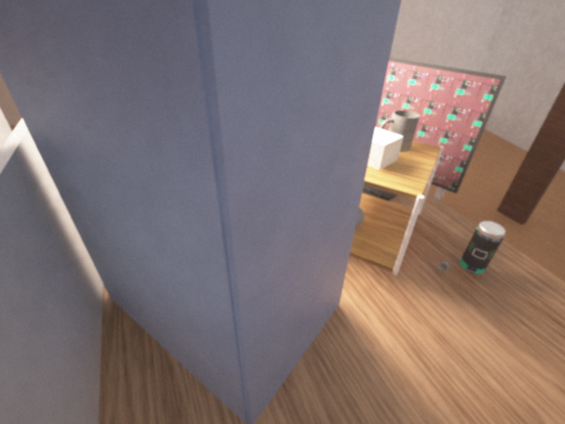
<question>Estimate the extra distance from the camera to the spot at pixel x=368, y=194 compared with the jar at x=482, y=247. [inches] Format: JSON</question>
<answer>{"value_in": 13.2}</answer>
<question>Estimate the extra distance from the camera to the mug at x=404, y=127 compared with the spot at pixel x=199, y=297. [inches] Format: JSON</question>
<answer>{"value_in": 16.7}</answer>
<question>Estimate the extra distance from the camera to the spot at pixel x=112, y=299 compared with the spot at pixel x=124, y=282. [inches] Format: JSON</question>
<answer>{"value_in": 5.6}</answer>
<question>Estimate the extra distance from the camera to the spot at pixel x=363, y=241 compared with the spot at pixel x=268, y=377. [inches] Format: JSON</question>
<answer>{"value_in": 15.1}</answer>
